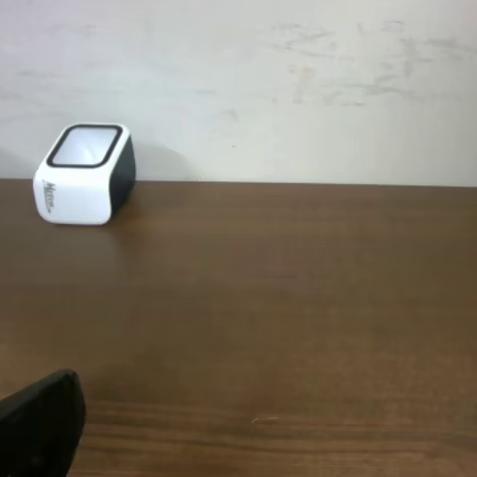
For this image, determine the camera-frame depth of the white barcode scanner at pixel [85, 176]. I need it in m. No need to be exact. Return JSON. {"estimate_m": 0.49}
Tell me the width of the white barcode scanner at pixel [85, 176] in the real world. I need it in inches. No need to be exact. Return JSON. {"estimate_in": 5}
